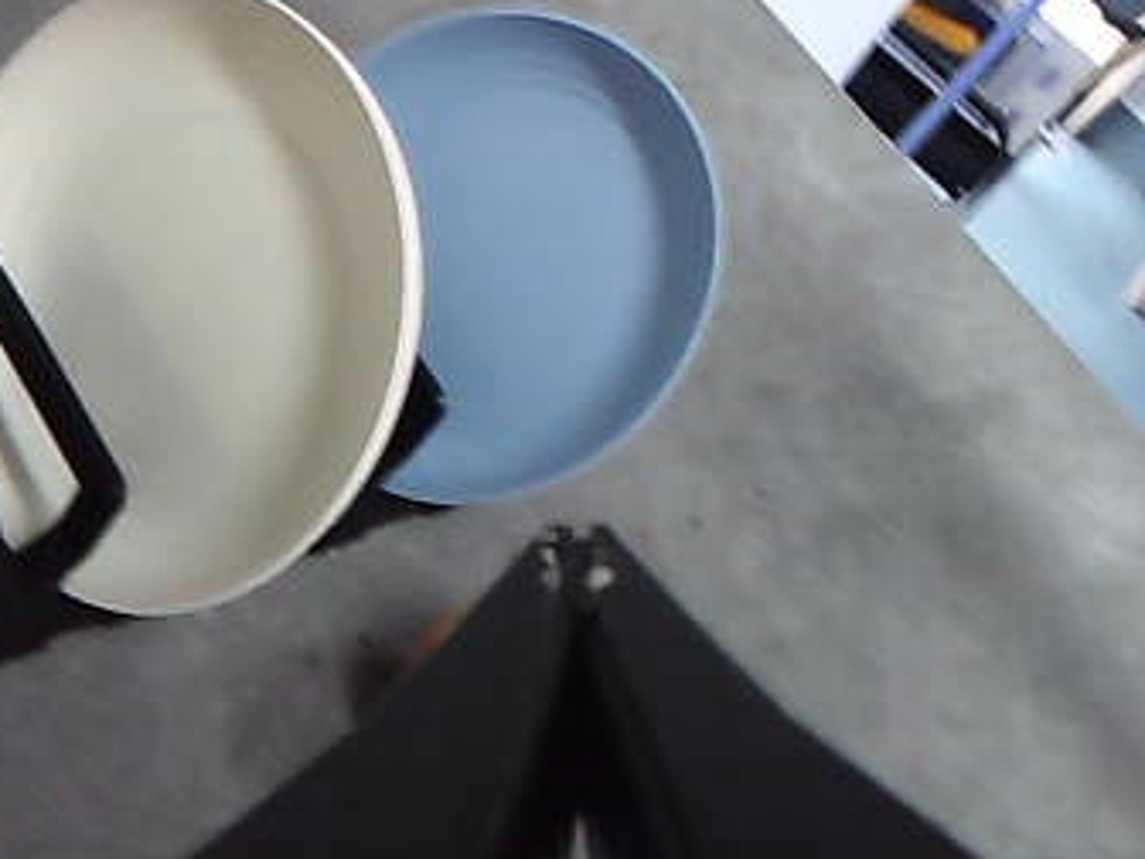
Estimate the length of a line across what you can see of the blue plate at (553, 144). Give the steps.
Actual size ≈ 18.9 cm
Opposite edges: (537, 15), (560, 478)
Size in pixels = √((560 - 537)² + (478 - 15)²) = 464 px
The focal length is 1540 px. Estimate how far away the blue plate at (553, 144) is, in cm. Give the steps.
Distance = focal length · actual size / size in pixels = 1540 · 18.9 / 464 = 62.7 cm
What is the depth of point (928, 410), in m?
0.89
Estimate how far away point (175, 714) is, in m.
0.51
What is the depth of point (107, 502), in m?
0.47
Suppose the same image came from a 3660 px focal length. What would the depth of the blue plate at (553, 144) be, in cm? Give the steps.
Distance = focal length · actual size / size in pixels = 3660 · 18.9 / 464 = 149.1 cm
